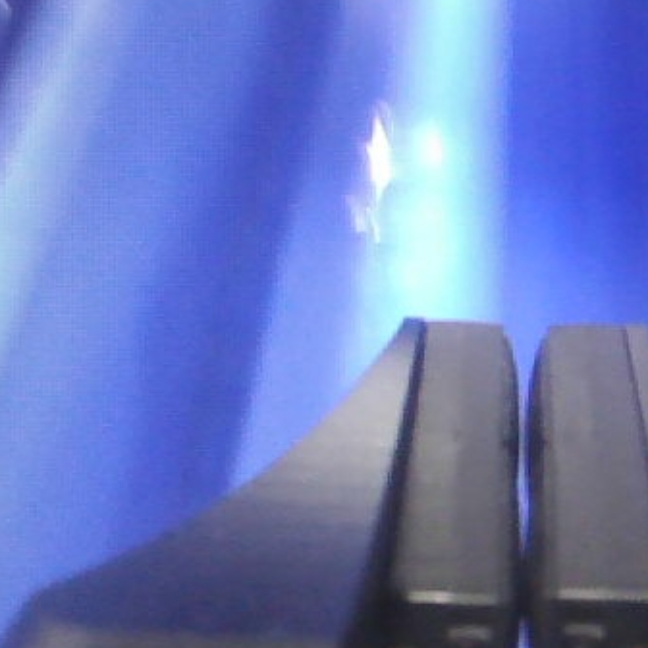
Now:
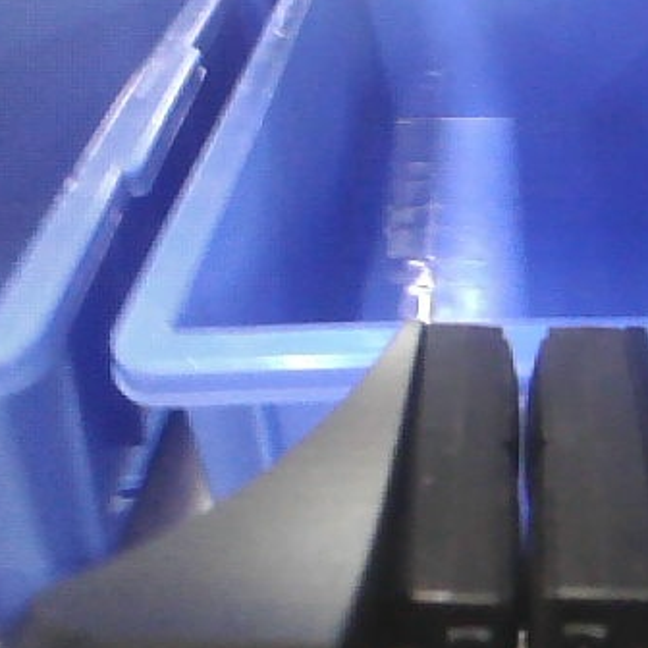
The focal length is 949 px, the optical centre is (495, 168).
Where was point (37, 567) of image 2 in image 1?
out of view
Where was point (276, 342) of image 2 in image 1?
out of view
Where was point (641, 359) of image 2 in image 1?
on the gripper
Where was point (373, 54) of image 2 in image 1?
out of view
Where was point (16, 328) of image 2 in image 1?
out of view
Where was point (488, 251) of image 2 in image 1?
[452, 199]
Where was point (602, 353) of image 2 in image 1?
on the gripper
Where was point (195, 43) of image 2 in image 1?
out of view
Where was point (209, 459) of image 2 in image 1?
out of view
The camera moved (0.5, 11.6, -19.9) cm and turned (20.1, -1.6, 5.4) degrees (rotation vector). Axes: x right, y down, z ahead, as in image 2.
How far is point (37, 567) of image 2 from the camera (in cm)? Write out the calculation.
Match in image 1: out of view, so can't triangulate
Depth ≈ 36.7 cm
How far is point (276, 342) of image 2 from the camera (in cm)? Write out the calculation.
Match in image 1: out of view, so can't triangulate
Depth ≈ 30.6 cm
